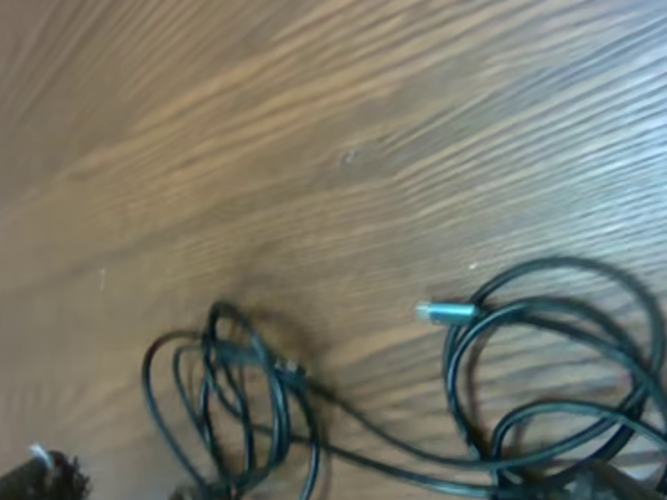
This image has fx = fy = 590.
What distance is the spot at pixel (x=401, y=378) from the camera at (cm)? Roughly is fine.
28 cm
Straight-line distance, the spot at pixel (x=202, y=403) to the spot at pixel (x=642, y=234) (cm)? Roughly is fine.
27 cm
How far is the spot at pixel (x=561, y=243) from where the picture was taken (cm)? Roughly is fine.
23 cm
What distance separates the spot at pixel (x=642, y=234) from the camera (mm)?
213 mm
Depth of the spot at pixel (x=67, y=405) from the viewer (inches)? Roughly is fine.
19 in
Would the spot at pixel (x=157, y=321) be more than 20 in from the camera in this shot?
No
